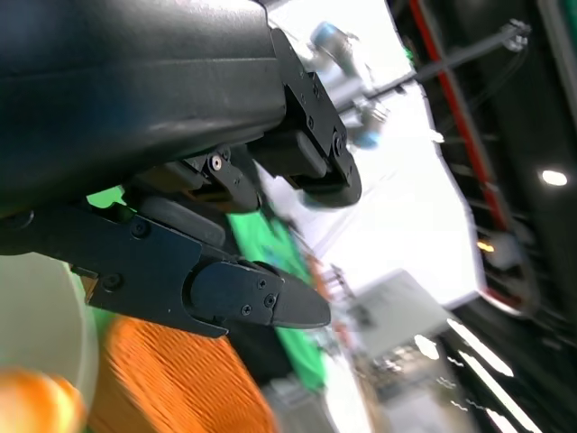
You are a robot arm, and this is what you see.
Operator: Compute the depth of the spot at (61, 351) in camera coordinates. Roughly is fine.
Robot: 12 in
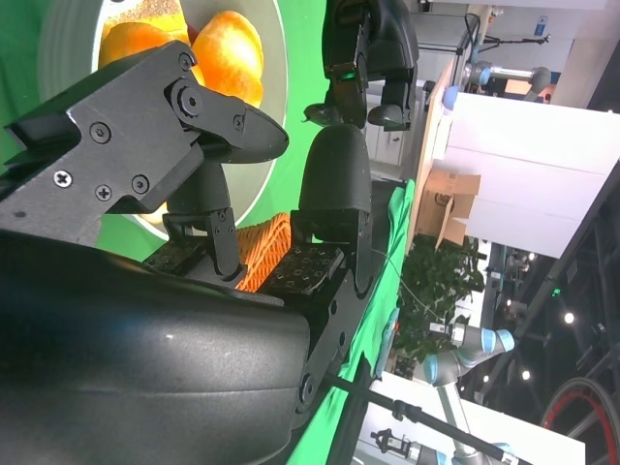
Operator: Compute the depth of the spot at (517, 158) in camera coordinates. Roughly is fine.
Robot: 86 in
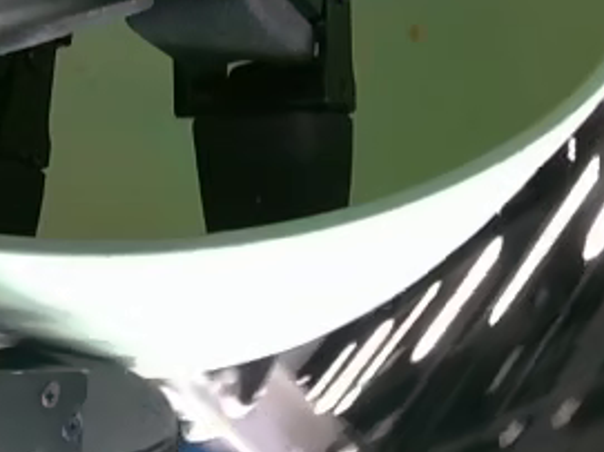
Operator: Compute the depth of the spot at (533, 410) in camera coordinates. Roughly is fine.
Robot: 223 in
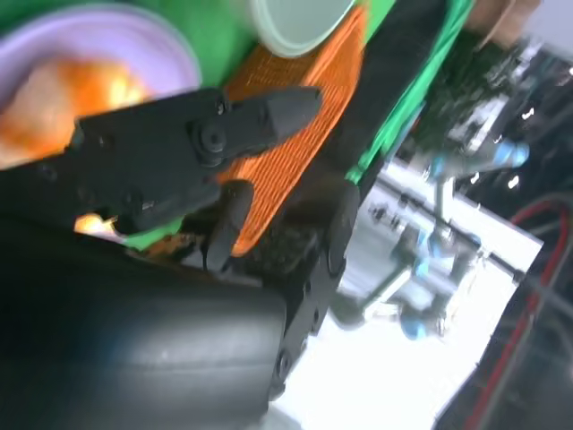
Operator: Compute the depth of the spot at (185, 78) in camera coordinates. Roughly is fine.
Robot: 11 in
